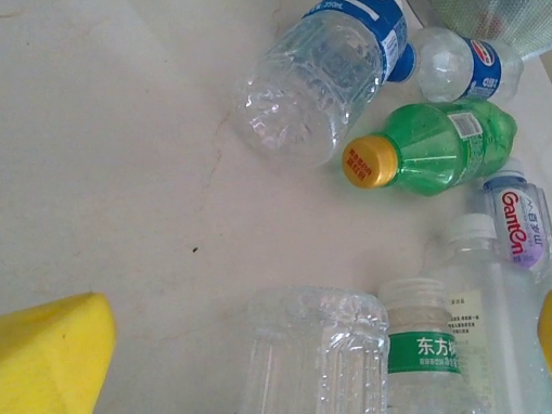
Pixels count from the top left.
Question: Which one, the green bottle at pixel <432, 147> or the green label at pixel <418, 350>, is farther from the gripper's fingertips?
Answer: green bottle

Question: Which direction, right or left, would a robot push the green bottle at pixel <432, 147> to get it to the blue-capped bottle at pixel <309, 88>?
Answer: left

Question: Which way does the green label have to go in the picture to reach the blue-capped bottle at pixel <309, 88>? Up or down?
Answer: up

